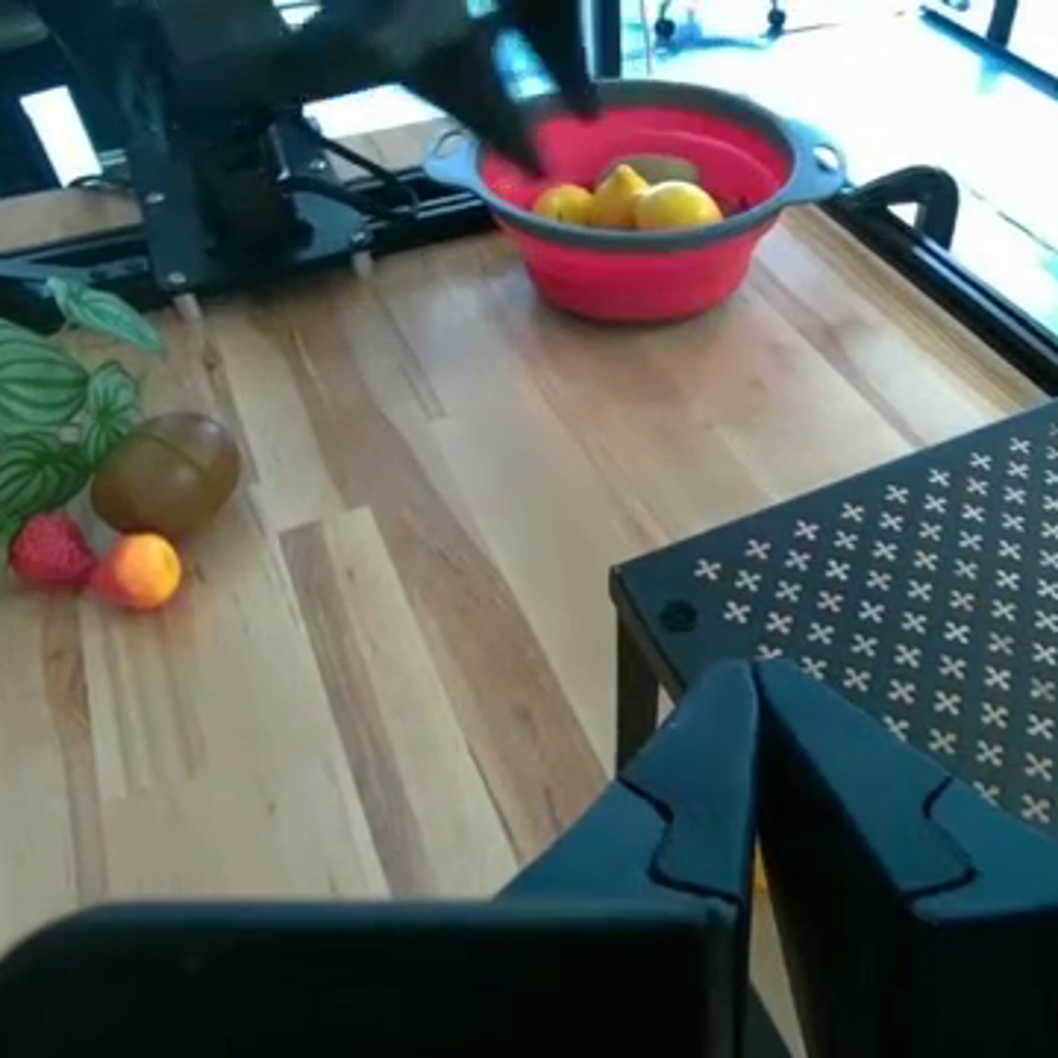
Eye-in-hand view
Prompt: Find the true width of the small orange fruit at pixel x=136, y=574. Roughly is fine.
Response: Roughly 29mm

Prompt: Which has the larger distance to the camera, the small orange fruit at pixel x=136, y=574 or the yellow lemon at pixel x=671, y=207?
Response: The yellow lemon

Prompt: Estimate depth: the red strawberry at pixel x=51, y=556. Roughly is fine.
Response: Roughly 418mm

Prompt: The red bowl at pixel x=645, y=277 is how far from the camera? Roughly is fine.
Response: Roughly 528mm

